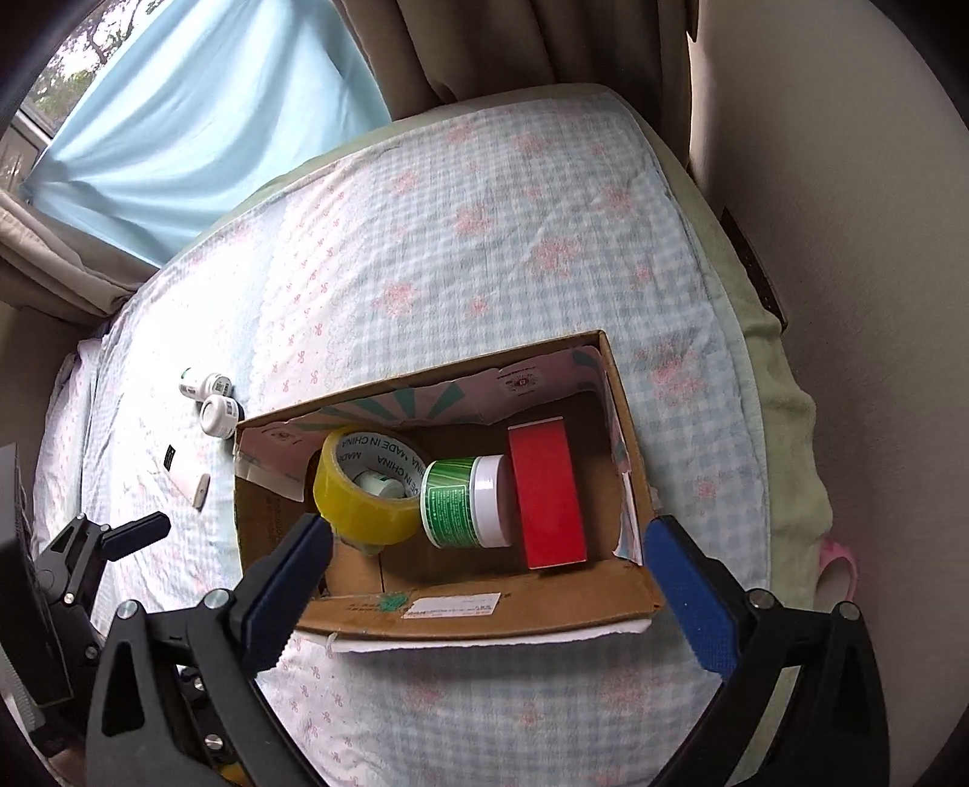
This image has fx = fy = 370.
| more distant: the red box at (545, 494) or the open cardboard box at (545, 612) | The red box |
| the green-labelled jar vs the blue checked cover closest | The green-labelled jar |
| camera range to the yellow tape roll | 246 millimeters |
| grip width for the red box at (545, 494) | 45 millimeters |
